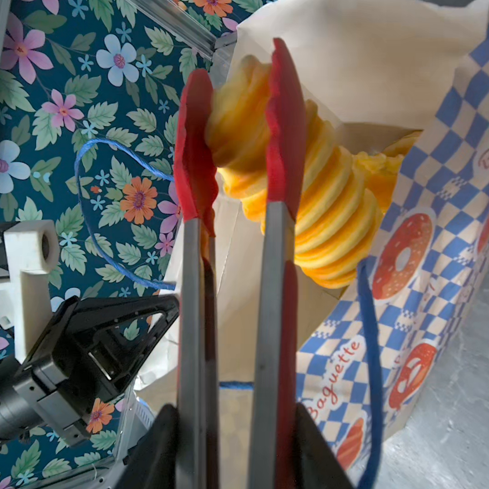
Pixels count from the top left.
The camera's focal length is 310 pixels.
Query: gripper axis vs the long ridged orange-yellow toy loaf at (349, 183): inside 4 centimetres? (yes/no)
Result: No
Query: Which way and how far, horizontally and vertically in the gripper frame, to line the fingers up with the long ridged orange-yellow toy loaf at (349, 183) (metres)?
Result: right 0.057 and up 0.046
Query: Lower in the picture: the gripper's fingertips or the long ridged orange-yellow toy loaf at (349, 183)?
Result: The gripper's fingertips
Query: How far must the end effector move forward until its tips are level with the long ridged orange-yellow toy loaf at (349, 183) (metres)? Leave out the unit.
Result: 0.080
